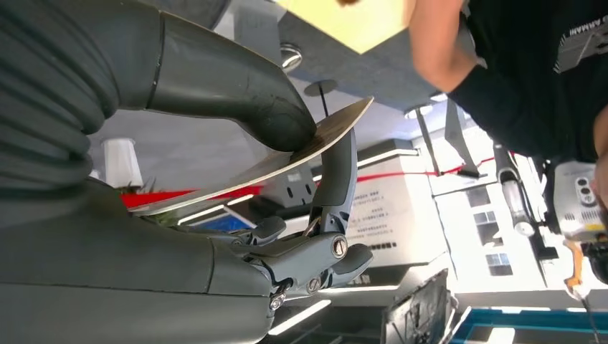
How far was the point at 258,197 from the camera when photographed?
148.1 centimetres

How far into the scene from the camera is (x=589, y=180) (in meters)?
1.360

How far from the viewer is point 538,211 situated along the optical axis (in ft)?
5.373

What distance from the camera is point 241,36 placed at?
1.521 metres

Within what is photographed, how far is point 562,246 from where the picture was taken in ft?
5.003
